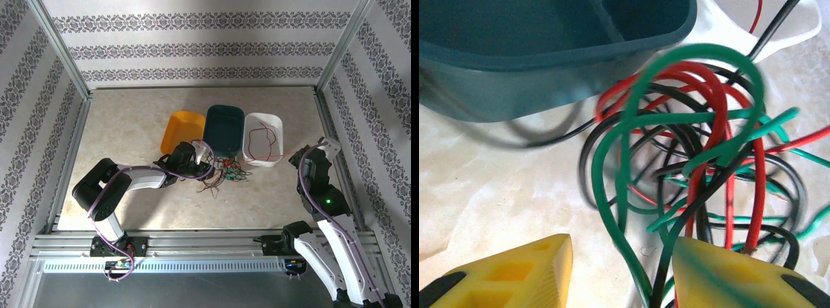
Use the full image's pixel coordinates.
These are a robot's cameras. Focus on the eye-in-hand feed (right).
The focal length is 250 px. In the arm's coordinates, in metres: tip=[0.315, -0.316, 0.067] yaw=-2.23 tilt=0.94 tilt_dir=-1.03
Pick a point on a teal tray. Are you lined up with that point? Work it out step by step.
Teal tray: pixel (548, 84)
Spot straight below the gripper: (580, 252)
Error right in the picture ≈ -0.034 m
Error up in the picture ≈ 0.063 m
Picture right, in the arm's axes = (cos(yaw), sin(yaw)) = (cos(-2.23), sin(-2.23)) = (-0.612, -0.790)
Picture up, in the arm's axes = (-sin(yaw), cos(yaw)) = (0.790, -0.612)
Move = error right × picture right + error up × picture up = -0.034 × (-0.612, -0.790) + 0.063 × (0.790, -0.612) = (0.071, -0.012) m
Target = tip + move = (0.315, -0.316) + (0.071, -0.012) = (0.386, -0.328) m
Length of the move = √(0.071² + (-0.012)²) = 0.072 m
Lined up (within 0.02 m)? 0.072 ≥ 0.02, so no
